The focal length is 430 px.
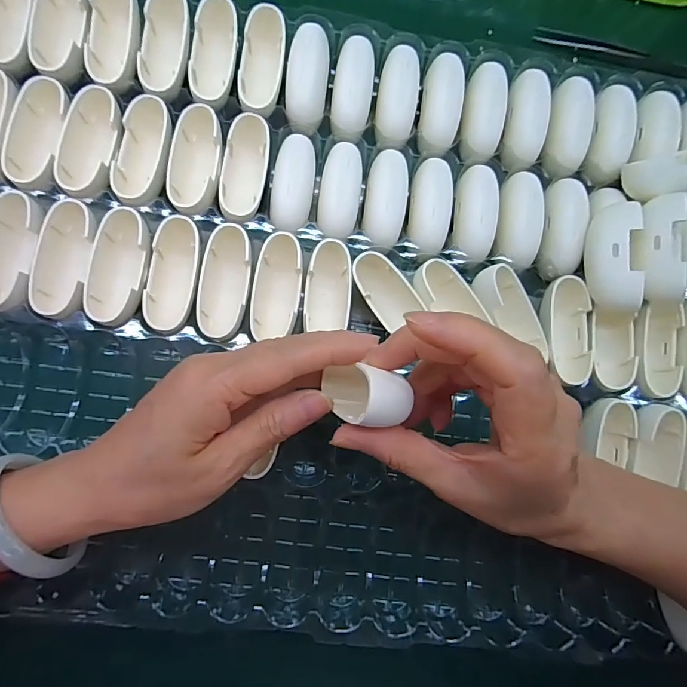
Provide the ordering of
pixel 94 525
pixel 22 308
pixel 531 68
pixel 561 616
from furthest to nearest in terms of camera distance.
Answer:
1. pixel 531 68
2. pixel 561 616
3. pixel 22 308
4. pixel 94 525

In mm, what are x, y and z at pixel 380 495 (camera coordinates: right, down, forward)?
(24, 96, 274)

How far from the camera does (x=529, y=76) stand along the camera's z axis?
301 millimetres

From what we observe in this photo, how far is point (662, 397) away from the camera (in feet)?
0.895

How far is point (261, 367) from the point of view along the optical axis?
7.31 inches

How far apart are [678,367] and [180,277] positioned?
325mm

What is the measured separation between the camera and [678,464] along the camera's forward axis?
270 millimetres

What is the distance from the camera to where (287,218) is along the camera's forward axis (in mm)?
278

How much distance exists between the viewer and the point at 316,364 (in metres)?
0.194

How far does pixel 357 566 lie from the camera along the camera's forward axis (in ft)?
0.869

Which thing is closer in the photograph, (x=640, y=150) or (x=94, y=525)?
(x=94, y=525)

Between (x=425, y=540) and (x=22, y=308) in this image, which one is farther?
(x=425, y=540)

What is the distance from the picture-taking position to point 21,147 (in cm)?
25.7

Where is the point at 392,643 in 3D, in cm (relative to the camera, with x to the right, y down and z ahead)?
(2.8, 17.0, 24.5)

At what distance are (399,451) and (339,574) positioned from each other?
0.411 feet

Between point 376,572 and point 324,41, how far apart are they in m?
0.344

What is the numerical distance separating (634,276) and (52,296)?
1.110 ft

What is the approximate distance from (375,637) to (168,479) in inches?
6.26

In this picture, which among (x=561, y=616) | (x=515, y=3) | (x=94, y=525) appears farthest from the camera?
(x=515, y=3)

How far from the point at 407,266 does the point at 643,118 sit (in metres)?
0.207

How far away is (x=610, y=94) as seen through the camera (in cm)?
30.5

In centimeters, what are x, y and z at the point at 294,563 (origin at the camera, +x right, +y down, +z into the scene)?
(-3.0, 13.4, 26.5)
